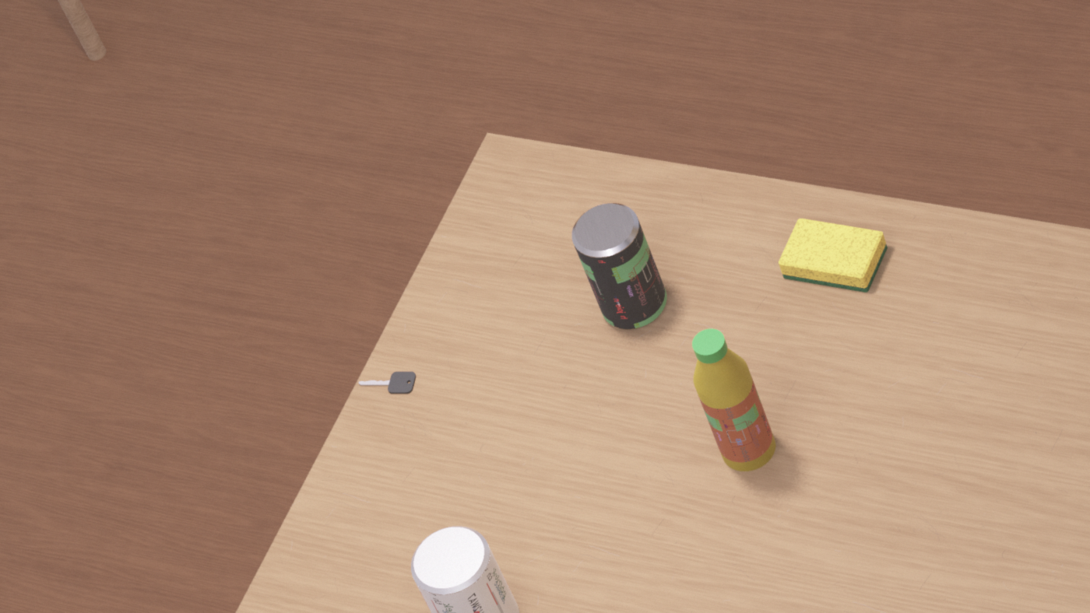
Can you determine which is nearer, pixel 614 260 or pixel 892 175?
pixel 614 260

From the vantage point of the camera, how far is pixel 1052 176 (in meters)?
4.760

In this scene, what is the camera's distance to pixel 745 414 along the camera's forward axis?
3.357 m

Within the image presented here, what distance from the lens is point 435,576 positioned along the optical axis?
3.299 meters

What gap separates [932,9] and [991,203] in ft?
1.193

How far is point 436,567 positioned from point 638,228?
1.320 feet

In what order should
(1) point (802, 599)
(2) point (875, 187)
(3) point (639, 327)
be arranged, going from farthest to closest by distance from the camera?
(2) point (875, 187), (3) point (639, 327), (1) point (802, 599)

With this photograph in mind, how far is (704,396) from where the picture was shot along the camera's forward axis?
3339 millimetres

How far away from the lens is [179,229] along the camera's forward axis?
5116 millimetres

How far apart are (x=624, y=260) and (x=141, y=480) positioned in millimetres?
1524

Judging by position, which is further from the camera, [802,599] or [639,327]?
[639,327]

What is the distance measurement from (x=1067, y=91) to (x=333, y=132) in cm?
103.5

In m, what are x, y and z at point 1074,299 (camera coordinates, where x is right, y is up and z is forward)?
(0.496, 0.007, 3.442)

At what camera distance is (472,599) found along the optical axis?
3301 millimetres

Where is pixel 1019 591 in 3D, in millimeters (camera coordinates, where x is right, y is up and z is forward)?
(421, -253, 3257)

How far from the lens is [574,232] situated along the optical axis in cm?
349.5

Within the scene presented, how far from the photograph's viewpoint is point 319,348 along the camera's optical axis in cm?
491.1

